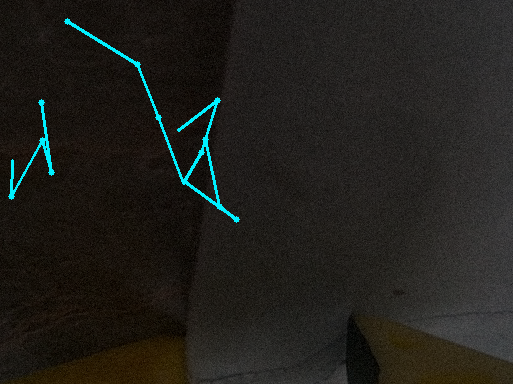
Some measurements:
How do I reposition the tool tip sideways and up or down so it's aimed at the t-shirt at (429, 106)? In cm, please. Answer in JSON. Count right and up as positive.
{"right_cm": 2.3, "up_cm": 4.9}

